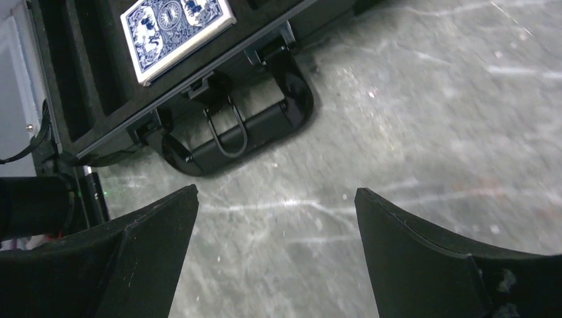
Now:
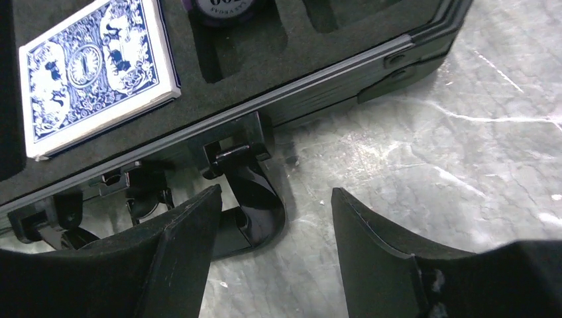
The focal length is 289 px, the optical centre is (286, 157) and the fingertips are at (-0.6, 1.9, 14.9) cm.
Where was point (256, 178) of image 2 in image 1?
[293, 72]
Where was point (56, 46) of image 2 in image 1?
[147, 7]
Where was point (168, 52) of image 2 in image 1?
out of view
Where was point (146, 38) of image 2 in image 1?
out of view
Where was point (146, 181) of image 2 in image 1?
[217, 87]
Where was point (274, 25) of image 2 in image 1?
out of view
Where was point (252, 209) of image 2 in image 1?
[292, 100]
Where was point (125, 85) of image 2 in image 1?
[200, 21]
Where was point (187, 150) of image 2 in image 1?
[244, 58]
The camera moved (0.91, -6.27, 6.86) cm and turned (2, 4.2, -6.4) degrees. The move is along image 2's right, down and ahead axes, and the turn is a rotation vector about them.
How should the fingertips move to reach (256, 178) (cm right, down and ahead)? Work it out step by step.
Same point in image 1: (293, 72)
Lens distortion: small
Without the rotation = (293, 72) rotated by (-2, -4.2, 6.4) degrees = (281, 83)
Parallax in y = 83 - 178 = -95 px
Pixels from centre = 83 - 157 = -74 px
Depth = (focal length × move down - pixels from centre × move ahead) / parallax = (289 × (-6.27) - (-74) × 6.86) / (-95) = (-1812.03 - (-507.64)) / (-95) = -1304.39 / (-95) = 13.7 cm
Right of the camera = (x - centre x) × depth / focal length = (256 - 286) × 13.7 / 289 = -1.4 cm
Down from the camera = (y - centre y) × depth / focal length = (178 - 157) × 13.7 / 289 = 1.0 cm
From the fingertips = (right, down, depth) - fingertips = (-1.4, 1.0, 13.7) - (-0.6, 1.9, 14.9) = (-0.8, -0.9, -1.2) cm
Between the fingers? maybe
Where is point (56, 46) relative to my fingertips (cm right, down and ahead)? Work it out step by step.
Same point in image 1: (147, 7)
Lens distortion: small
Without the rotation = (147, 7) rotated by (-2, -4.2, 6.4) degrees = (141, -1)
Parallax in x = 141 - 56 = 85 px
Pixels from centre = 141 - 286 = -145 px
Depth = (focal length × move right - pixels from centre × move ahead) / parallax = (289 × 0.91 - (-145) × 6.86) / 85 = (262.99 - (-994.7)) / 85 = 1257.69 / 85 = 14.8 cm
Right of the camera ≈ -12.0 cm
Down from the camera ≈ -5.8 cm
From the fingertips = (right, down, depth) - fingertips = (-12.0, -5.8, 14.8) - (-0.6, 1.9, 14.9) = (-11.4, -7.7, -0.1) cm
Between the fingers? no
